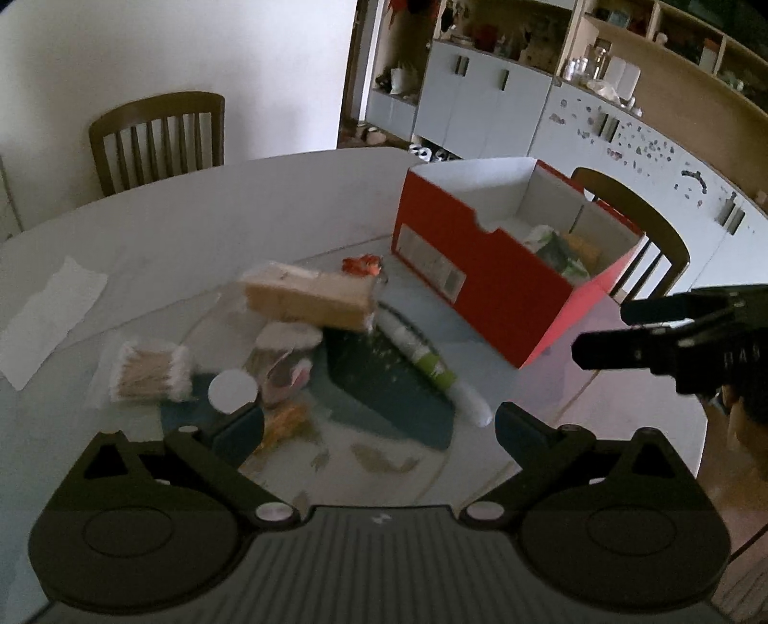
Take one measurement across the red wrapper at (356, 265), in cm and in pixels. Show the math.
Real span ≈ 4.4 cm
Endpoints: (342, 265), (382, 265)
Apparent span = 382 - 342 = 40 px
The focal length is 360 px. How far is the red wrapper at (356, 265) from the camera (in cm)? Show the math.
Distance = focal length * real span / apparent span = 360 * 4.4 / 40 = 39.6 cm
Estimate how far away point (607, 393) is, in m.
0.326
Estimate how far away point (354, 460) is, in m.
0.246
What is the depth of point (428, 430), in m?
0.271
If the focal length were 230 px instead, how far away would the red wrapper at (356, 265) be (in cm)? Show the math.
Distance = focal length * real span / apparent span = 230 * 4.4 / 40 = 25.3 cm
